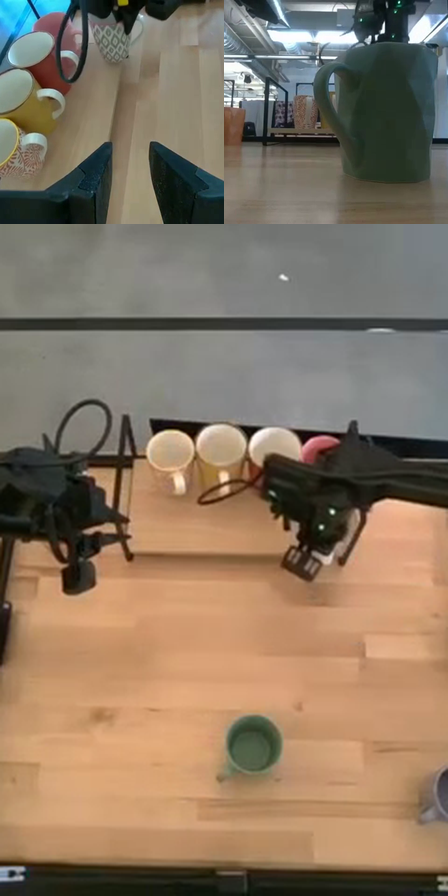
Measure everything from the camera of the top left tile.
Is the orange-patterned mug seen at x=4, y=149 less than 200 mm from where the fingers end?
Nope.
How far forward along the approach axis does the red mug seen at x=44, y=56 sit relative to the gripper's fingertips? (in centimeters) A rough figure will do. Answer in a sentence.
Measured along the approach axis, the fingertips are short of the red mug seen at x=44, y=56 by 27 cm.
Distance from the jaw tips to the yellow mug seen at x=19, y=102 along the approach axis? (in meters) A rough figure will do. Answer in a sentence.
Projected onto the approach axis, the distance from the fingertips to the yellow mug seen at x=19, y=102 comes to 0.20 m.
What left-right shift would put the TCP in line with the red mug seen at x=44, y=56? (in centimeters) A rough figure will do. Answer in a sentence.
Centering the tool tip on the red mug seen at x=44, y=56 calls for a sideways translation of 13 cm to the left.
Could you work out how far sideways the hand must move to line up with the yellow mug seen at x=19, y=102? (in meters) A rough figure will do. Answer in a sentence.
Seen from the wrist camera, the yellow mug seen at x=19, y=102 is offset from the fingertips by 0.15 m to the left.
